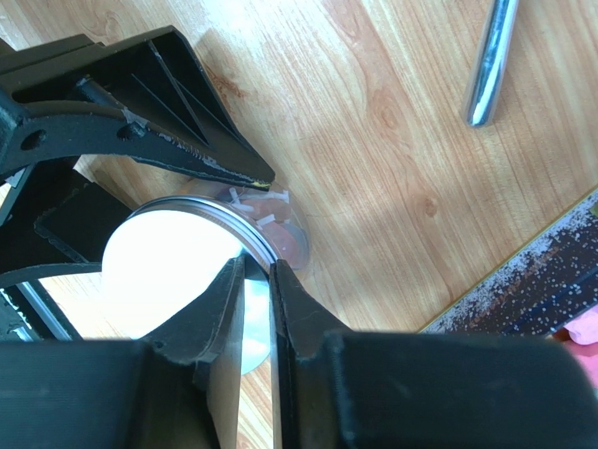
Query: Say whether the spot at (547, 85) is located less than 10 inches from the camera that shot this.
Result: Yes.
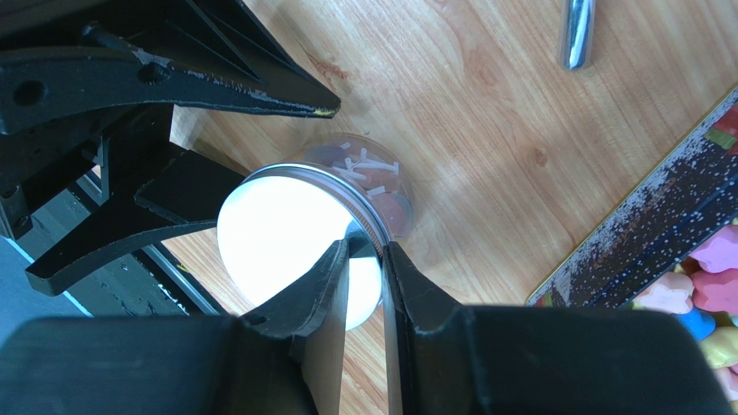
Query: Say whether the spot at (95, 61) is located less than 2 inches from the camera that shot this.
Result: No.
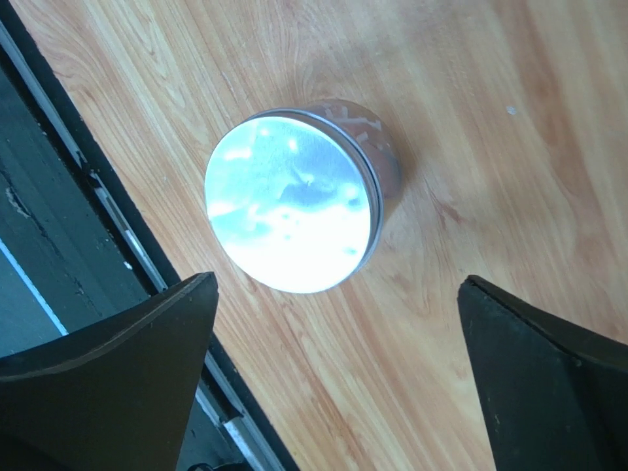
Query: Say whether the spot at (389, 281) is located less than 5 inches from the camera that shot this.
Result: No.
